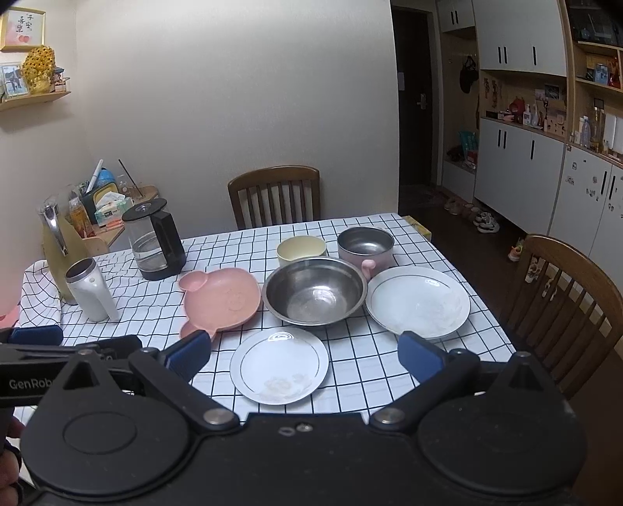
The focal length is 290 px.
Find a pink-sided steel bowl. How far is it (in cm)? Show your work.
Pixel: (365, 243)
Edge pixels: (338, 254), (392, 253)
Size in the image = √((392 − 338)² + (254 − 253)²) = 54 px
Real size ≈ 11.2 cm
Distance from the camera = focal length × real size / size in the image = 290 × 11.2 / 54 = 60.1 cm
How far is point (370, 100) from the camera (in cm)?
125.6
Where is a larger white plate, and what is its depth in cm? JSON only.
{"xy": [419, 301], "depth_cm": 52.5}
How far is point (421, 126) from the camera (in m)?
2.822
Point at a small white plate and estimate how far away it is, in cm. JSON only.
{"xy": [279, 365], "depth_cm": 44.1}
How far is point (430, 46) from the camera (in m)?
2.299
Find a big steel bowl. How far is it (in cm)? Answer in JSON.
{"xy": [314, 290], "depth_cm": 58.9}
